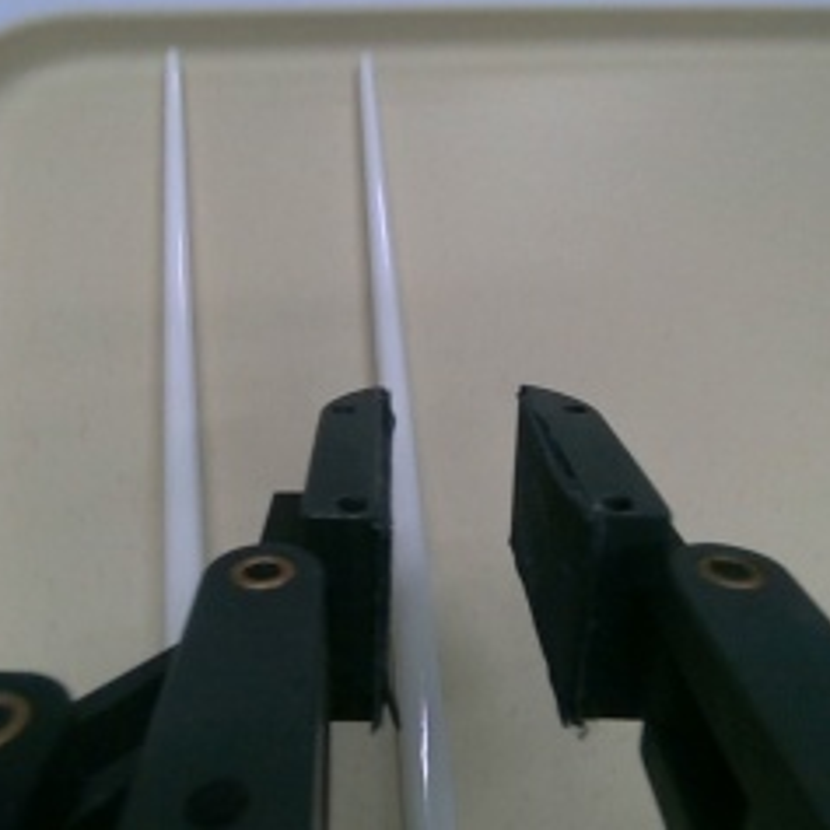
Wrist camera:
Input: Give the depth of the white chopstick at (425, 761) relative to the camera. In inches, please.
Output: 4.6 inches
